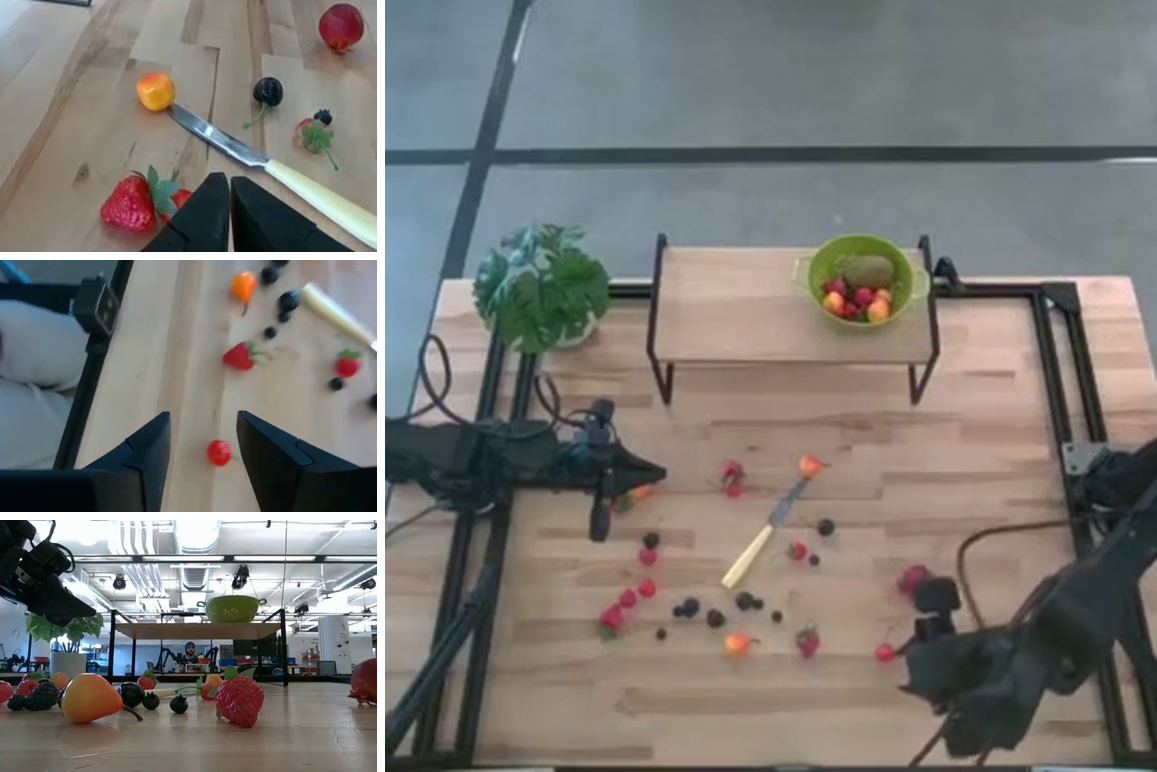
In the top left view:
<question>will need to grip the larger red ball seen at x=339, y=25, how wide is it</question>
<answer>47 mm</answer>
